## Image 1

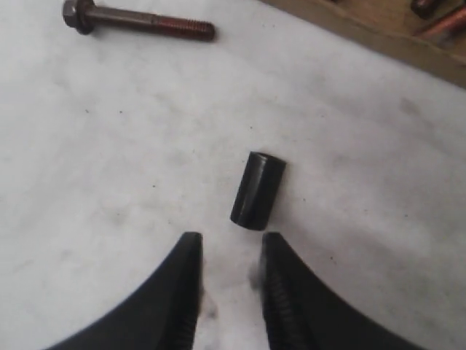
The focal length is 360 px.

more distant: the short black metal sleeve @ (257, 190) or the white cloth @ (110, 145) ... the white cloth
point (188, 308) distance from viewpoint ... 9 cm
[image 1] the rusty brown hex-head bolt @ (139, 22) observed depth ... 18 cm
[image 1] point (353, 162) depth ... 17 cm
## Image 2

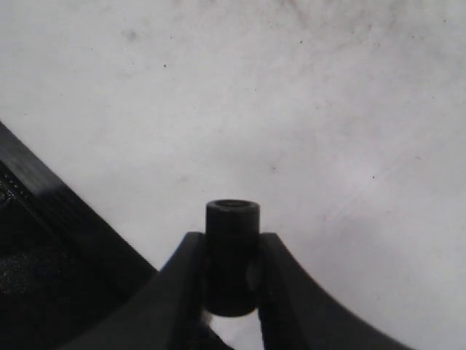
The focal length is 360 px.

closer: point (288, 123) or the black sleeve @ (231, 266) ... the black sleeve @ (231, 266)
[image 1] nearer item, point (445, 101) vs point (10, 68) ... point (445, 101)
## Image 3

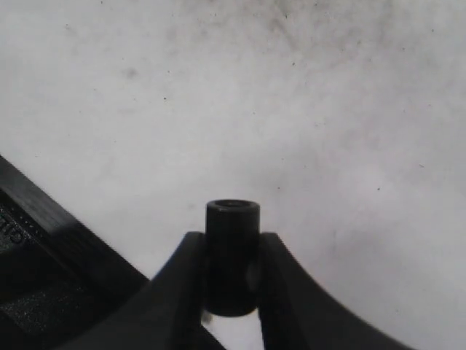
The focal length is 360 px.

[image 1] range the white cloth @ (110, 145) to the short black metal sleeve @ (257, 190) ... 8 cm
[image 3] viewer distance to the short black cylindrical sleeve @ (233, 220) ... 11 cm
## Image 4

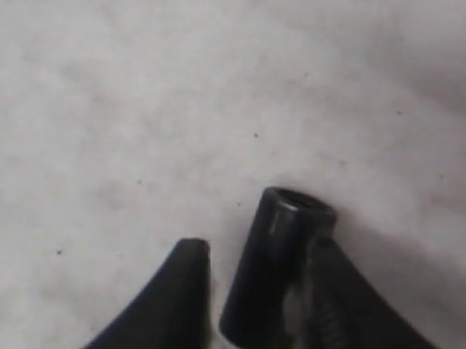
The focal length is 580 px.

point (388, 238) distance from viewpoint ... 13 cm
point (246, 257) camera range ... 12 cm
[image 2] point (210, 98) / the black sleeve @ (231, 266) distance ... 20 cm
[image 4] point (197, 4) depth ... 14 cm
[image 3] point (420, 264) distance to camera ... 30 cm
